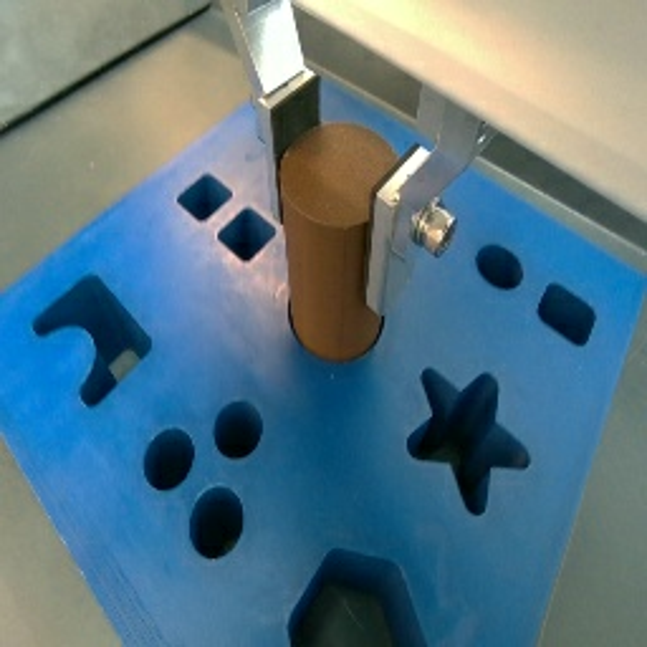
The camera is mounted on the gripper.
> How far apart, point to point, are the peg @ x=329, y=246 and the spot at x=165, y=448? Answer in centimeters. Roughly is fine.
approximately 9 cm
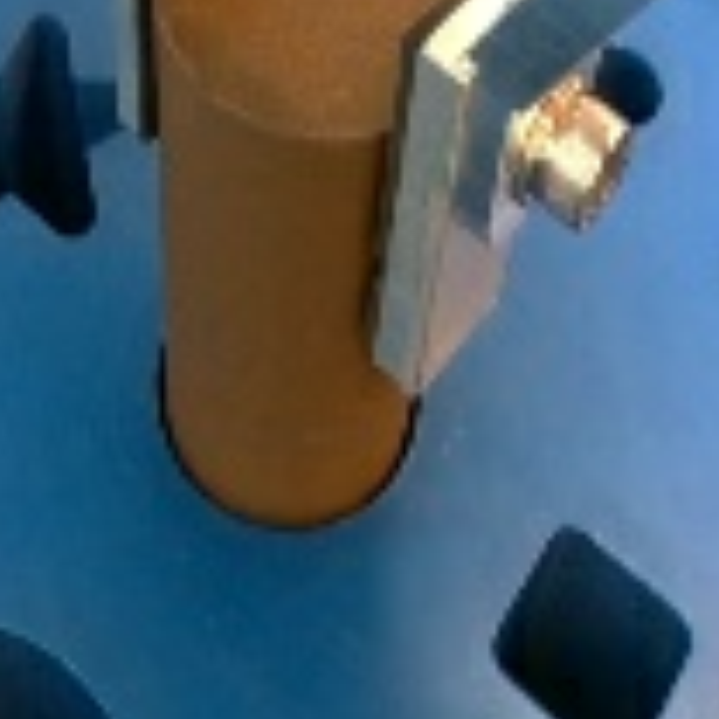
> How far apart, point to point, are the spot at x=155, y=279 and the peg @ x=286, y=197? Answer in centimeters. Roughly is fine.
approximately 6 cm
